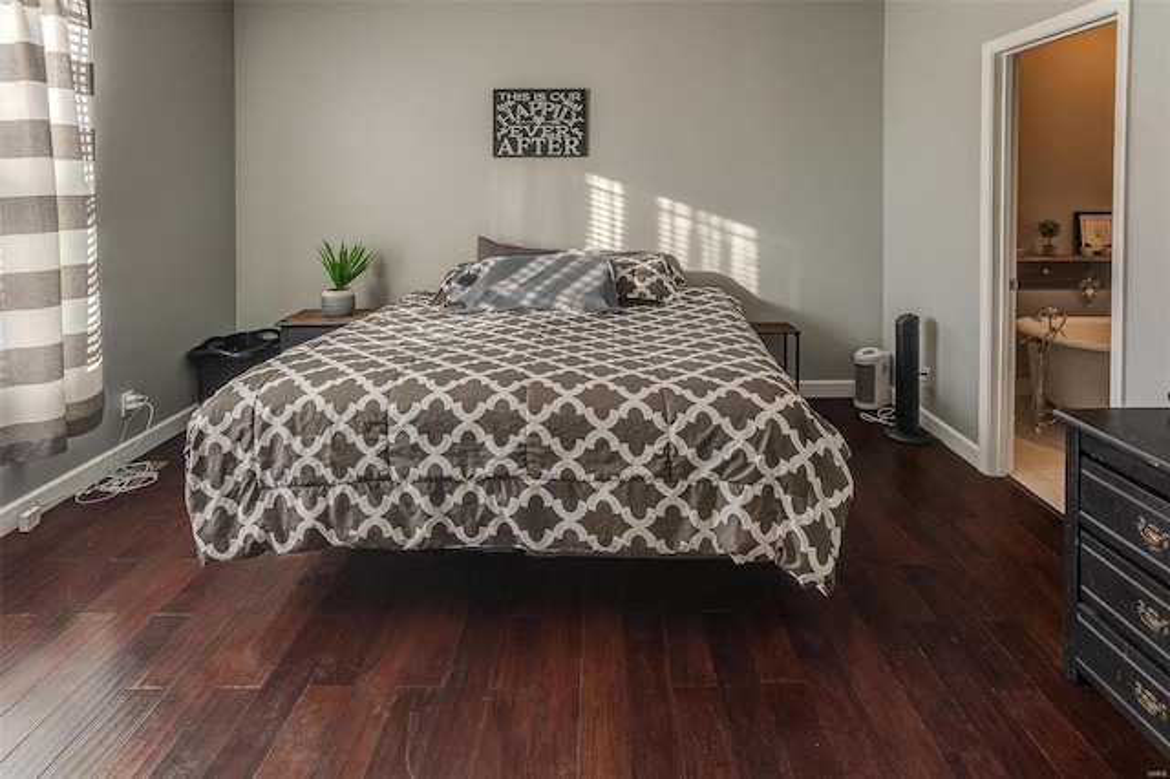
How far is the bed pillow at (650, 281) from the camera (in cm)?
420.7
